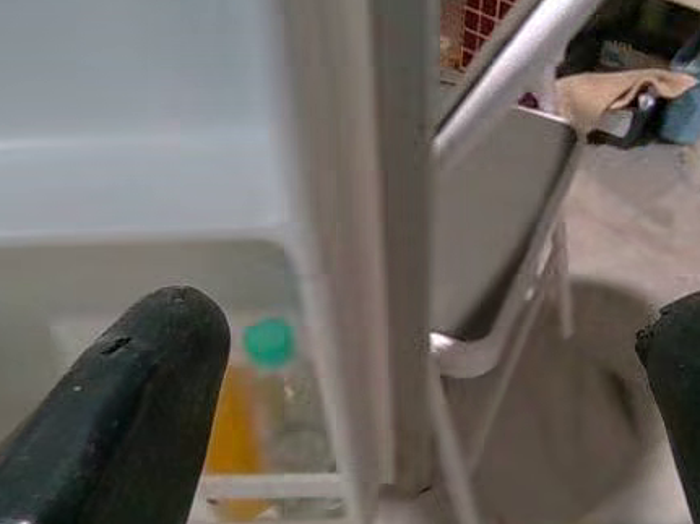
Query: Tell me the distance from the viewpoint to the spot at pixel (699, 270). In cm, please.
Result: That's 107.2 cm.
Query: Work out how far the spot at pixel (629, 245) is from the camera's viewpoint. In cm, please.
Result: Depth: 112.9 cm.
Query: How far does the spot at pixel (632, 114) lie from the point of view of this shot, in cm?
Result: Roughly 127.2 cm from the viewpoint.
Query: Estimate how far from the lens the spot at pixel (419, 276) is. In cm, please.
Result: About 40.2 cm.
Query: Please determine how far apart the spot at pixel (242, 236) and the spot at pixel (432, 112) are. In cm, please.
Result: Straight line: 11.9 cm.
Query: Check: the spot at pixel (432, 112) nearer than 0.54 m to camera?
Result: yes
